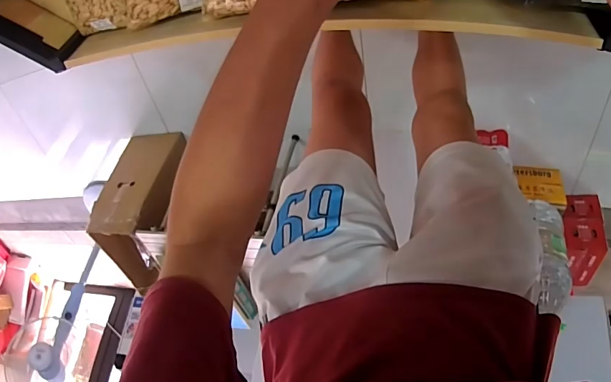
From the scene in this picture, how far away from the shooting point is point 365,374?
437 millimetres

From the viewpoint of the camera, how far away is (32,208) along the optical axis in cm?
259.5

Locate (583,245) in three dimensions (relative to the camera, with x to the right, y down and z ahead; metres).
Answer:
(1.029, 0.174, 1.401)

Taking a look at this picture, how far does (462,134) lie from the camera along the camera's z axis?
27.78 inches

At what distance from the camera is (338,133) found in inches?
27.56

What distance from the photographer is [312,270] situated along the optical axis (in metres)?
0.568

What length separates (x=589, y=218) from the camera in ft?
4.857

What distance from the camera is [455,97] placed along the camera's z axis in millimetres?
794

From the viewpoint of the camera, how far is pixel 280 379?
1.652 ft

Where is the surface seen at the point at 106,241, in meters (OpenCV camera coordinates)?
(-0.793, 0.171, 1.616)

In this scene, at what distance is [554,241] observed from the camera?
4.193ft

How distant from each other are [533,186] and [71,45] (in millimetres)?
1497

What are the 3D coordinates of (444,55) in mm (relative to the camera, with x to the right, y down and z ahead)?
(274, -287, 850)
